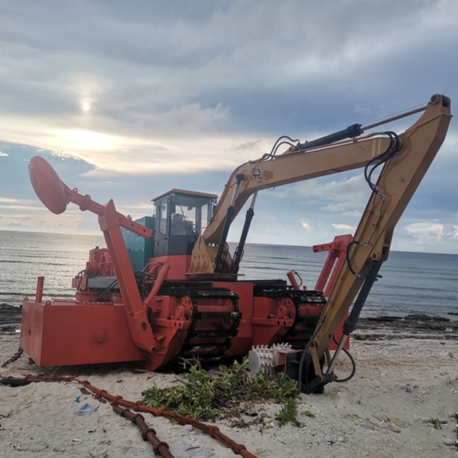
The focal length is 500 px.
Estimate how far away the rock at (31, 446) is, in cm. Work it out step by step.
Endpoints: (13, 446), (47, 448)
Physical size ≈ 33.0 cm
Apparent size = √((47 - 13)² + (448 - 446)²) = 34 px
Depth = focal length · physical size / apparent size = 500 · 33.0 / 34 = 485.3 cm
